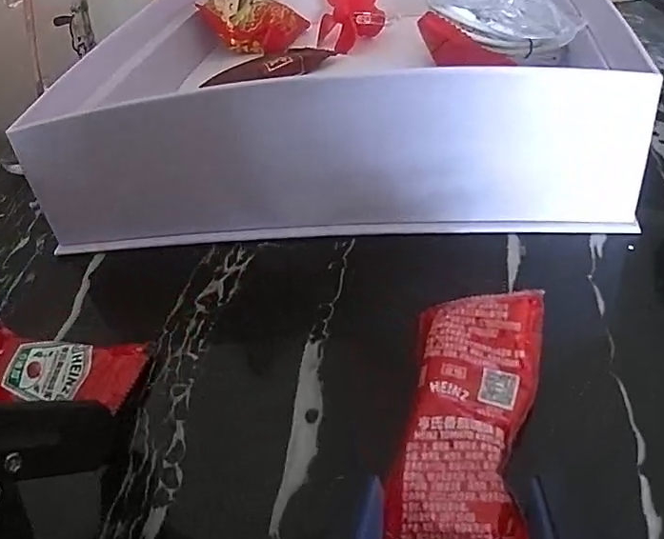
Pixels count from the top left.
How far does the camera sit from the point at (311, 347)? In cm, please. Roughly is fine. The point at (311, 347) sits about 17 centimetres away.
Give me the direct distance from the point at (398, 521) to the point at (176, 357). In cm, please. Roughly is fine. About 9 centimetres apart.
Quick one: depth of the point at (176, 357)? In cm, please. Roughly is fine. Looks like 17 centimetres.
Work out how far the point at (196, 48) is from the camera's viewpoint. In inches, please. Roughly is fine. Depth: 13 inches.
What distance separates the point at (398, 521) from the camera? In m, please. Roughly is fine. Depth: 0.12 metres.
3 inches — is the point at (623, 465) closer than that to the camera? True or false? False.
